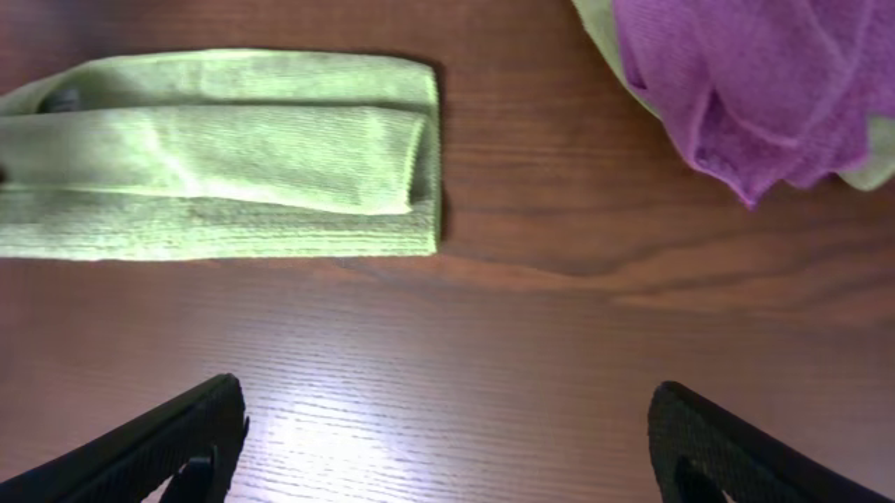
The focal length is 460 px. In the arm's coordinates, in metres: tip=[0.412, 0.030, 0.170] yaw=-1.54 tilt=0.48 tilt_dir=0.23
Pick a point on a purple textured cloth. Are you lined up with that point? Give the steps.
Purple textured cloth: at (762, 74)
Where the gripper would land: (474, 319)
Error right in the image ~ 0.115 m
Error up in the image ~ 0.107 m
Image right, in the arm's axes = (cos(yaw), sin(yaw)) = (cos(-1.54), sin(-1.54)) = (0.031, -1.000)
Image up, in the arm's axes = (-sin(yaw), cos(yaw)) = (1.000, 0.031)
Move = error right * image right + error up * image up = 0.115 * (0.031, -1.000) + 0.107 * (1.000, 0.031) = (0.111, -0.112) m
Goal = tip + move = (0.412, 0.030) + (0.111, -0.112) = (0.523, -0.082) m
Distance to move = sqrt(0.111**2 + (-0.112)**2) = 0.158 m
Lined up (within 0.02 m)? 0.158 >= 0.02, so no
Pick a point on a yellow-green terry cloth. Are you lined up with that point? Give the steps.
Yellow-green terry cloth: at (228, 152)
Where the gripper would land: (474, 319)
Error right in the image ~ -0.144 m
Error up in the image ~ 0.096 m
Image right, in the arm's axes = (cos(yaw), sin(yaw)) = (cos(-1.54), sin(-1.54)) = (0.031, -1.000)
Image up, in the arm's axes = (-sin(yaw), cos(yaw)) = (1.000, 0.031)
Move = error right * image right + error up * image up = -0.144 * (0.031, -1.000) + 0.096 * (1.000, 0.031) = (0.092, 0.147) m
Goal = tip + move = (0.412, 0.030) + (0.092, 0.147) = (0.504, 0.177) m
Distance to move = sqrt(0.092**2 + 0.147**2) = 0.173 m
Lined up (within 0.02 m)? 0.173 >= 0.02, so no
